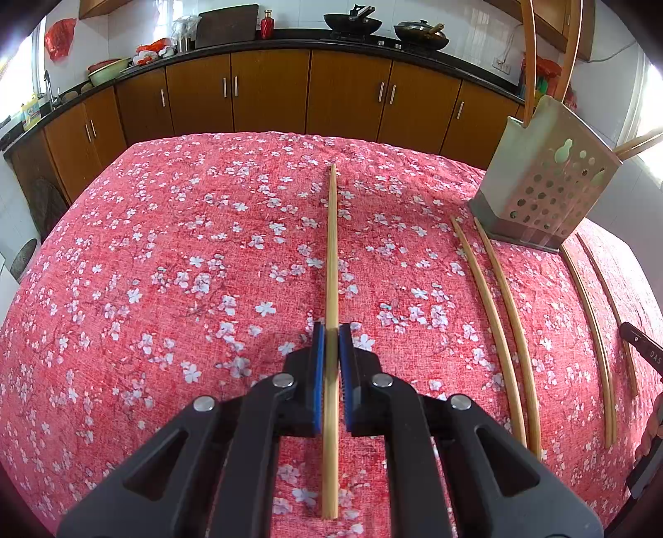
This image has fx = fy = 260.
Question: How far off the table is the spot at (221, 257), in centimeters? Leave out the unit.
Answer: 0.0

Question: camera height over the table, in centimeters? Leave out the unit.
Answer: 12.3

